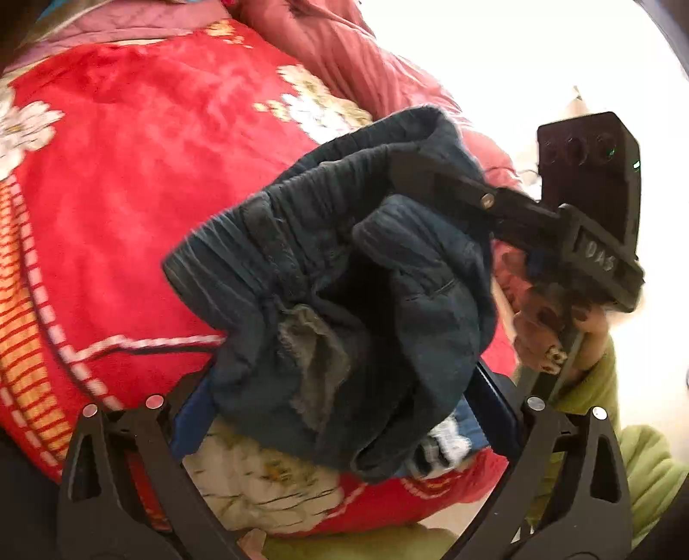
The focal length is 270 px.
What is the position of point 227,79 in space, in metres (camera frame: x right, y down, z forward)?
(-0.149, -0.250, 0.246)

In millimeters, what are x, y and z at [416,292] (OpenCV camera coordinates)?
(23, 6, 83)

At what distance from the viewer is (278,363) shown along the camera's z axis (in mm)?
95

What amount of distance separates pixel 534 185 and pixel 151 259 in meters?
3.757

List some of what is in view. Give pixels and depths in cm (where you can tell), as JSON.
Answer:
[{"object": "red flowered blanket", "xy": [129, 172], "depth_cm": 11.3}, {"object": "pants", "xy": [344, 275]}, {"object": "green sleeve", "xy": [637, 456]}]

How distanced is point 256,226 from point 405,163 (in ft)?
0.199

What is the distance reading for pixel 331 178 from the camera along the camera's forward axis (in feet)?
0.314

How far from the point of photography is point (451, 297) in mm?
83

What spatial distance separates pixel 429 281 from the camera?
8.4 cm

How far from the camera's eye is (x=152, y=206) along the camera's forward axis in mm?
120

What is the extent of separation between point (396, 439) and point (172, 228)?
154 mm

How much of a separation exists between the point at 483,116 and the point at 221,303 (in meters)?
2.851

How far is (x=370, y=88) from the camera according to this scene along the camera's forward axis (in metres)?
0.525

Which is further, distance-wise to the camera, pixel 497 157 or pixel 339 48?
pixel 497 157

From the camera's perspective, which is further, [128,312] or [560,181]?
[560,181]

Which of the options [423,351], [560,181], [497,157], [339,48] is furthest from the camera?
[497,157]

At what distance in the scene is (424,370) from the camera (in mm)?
80

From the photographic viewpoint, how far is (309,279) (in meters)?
0.100
